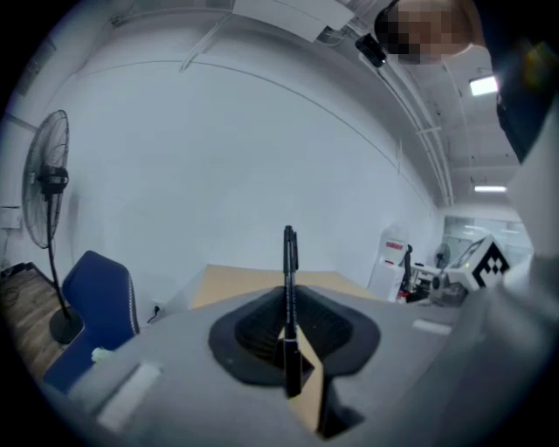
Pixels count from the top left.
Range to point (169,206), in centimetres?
59.2
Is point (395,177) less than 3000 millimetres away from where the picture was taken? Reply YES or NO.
YES
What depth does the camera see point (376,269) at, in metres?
1.316
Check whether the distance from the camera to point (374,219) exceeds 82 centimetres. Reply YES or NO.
YES
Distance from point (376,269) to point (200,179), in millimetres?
1847
